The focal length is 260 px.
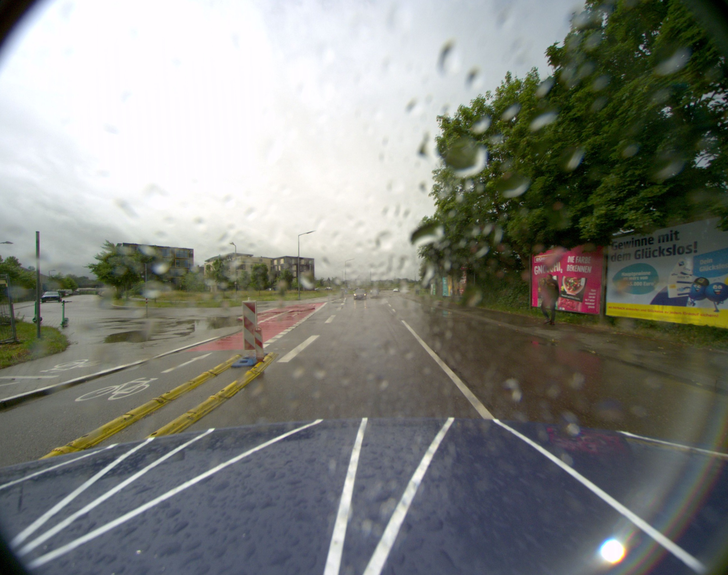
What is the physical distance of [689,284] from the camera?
6.22m

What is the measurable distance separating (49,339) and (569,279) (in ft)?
60.3

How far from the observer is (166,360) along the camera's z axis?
628 centimetres

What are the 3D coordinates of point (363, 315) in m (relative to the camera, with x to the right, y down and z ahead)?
(-0.12, 1.44, 14.86)

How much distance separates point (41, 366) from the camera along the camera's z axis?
583cm

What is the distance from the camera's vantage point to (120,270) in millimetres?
33177

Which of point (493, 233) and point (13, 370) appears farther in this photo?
point (493, 233)

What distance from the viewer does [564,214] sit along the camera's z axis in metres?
8.26

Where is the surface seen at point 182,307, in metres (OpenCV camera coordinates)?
(-16.96, 1.63, 23.66)

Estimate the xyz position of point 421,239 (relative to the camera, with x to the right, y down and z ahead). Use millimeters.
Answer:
(3590, -3270, 16504)

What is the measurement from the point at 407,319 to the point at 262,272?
46844 mm

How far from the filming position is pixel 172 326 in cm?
1219

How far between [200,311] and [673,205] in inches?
933

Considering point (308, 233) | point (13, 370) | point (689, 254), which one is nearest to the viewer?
point (13, 370)

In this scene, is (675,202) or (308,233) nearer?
(675,202)

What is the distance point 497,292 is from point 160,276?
32.2m

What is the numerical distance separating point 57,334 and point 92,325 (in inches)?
161

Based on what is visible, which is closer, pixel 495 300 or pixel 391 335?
pixel 391 335

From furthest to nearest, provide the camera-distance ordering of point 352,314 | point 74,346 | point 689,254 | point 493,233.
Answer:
1. point 352,314
2. point 493,233
3. point 74,346
4. point 689,254

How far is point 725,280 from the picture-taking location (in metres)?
5.56

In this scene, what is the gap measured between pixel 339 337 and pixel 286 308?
1425 cm

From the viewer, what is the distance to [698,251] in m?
6.09

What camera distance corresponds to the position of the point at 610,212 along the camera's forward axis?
580cm
